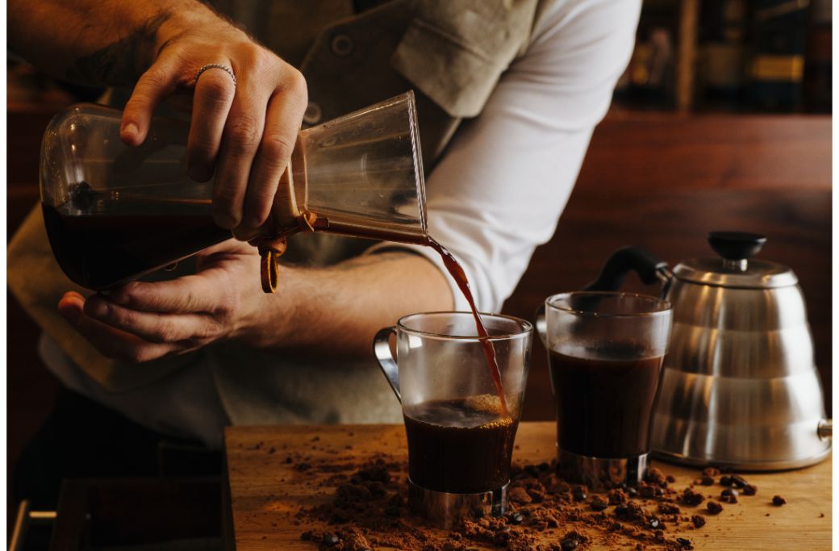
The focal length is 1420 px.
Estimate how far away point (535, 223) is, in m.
1.116
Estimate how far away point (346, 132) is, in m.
0.795
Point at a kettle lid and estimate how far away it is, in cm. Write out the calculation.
Pixel: (735, 264)
Endpoints: (677, 265), (792, 271)
Span in the image = sqrt((792 - 677)**2 + (271 - 265)**2) = 115 px
Physical span ~ 7.6 cm
Distance from the camera = focal length * physical span / span in the image = 1420 * 7.6 / 115 = 93.8 cm
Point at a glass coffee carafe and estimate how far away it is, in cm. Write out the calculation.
Pixel: (174, 209)
Endpoints: (43, 206), (419, 172)
Span in the image = sqrt((419 - 43)**2 + (206 - 172)**2) = 378 px
Physical span ~ 20.9 cm
Distance from the camera = focal length * physical span / span in the image = 1420 * 20.9 / 378 = 78.5 cm
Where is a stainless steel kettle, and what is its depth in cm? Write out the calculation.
Pixel: (732, 359)
Endpoints: (694, 258), (774, 468)
Span in the image = sqrt((774 - 694)**2 + (468 - 258)**2) = 225 px
Physical span ~ 14.7 cm
Distance from the camera = focal length * physical span / span in the image = 1420 * 14.7 / 225 = 92.8 cm
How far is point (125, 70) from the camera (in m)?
0.919
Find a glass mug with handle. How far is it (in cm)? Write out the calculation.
Pixel: (457, 407)
Endpoints: (452, 312), (462, 516)
Span in the image = sqrt((462 - 452)**2 + (516 - 312)**2) = 204 px
Physical span ~ 11.9 cm
Distance from the camera = focal length * physical span / span in the image = 1420 * 11.9 / 204 = 82.8 cm
